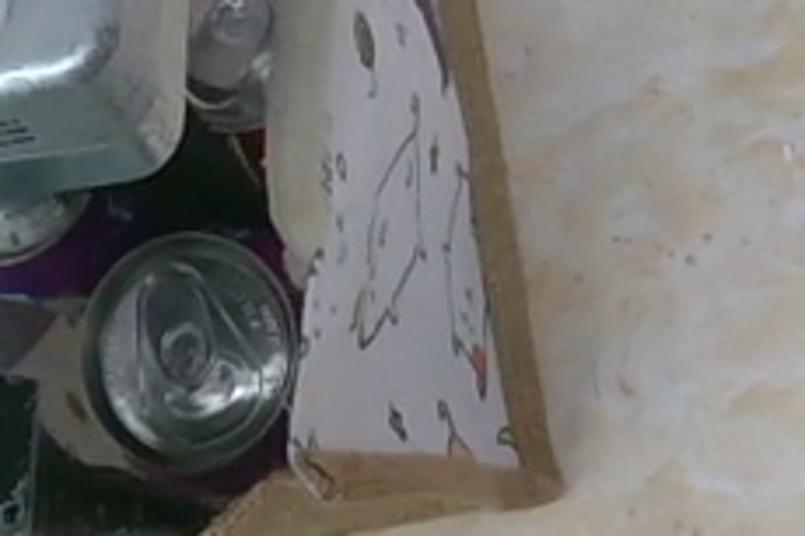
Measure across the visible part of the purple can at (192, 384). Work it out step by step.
True span ~ 5.6 cm
Opposite edges: (192, 236), (192, 485)
Apparent span = 485 - 236 = 249 px
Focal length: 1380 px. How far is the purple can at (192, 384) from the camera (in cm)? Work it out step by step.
Distance from the camera = focal length * true span / apparent span = 1380 * 5.6 / 249 = 31.0 cm
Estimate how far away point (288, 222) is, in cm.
23.1
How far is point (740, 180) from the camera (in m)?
0.386
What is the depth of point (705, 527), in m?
0.382
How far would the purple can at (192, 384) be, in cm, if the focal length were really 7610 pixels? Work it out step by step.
Distance from the camera = focal length * true span / apparent span = 7610 * 5.6 / 249 = 171.1 cm
